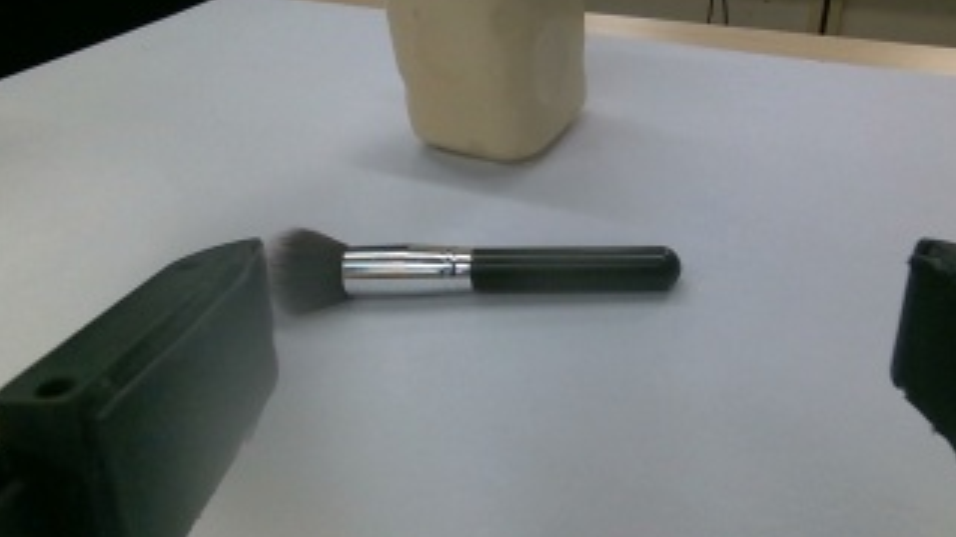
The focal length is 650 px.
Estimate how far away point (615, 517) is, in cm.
17.6
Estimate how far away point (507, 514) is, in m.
0.18
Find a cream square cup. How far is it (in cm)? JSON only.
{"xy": [486, 10], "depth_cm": 28.5}
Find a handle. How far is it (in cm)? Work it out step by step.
Location: (561, 268)
Edges: (472, 270), (678, 270)
Size in pixels = 678 - 472 = 206 px
Actual size ≈ 7.7 cm
Distance = focal length × actual size / size in pixels = 650 × 7.7 / 206 = 24.3 cm
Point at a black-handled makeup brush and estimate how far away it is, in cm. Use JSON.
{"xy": [328, 271], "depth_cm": 25.1}
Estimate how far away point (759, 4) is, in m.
1.46
